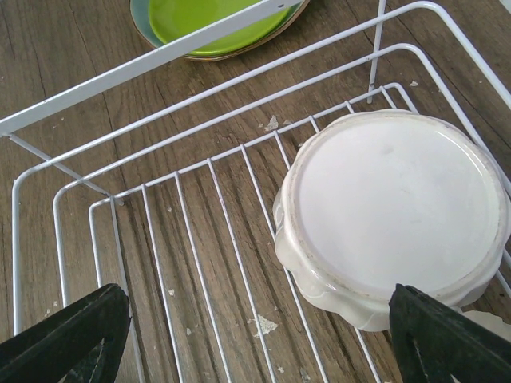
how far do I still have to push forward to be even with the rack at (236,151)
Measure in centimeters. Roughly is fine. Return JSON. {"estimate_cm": 18}
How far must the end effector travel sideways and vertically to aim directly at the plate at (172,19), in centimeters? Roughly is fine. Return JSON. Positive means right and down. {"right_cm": -9, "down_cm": -10}
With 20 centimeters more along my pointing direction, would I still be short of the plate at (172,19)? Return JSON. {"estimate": true}
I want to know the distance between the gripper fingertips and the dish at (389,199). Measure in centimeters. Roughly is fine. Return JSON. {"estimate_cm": 11}
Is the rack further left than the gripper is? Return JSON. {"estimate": true}
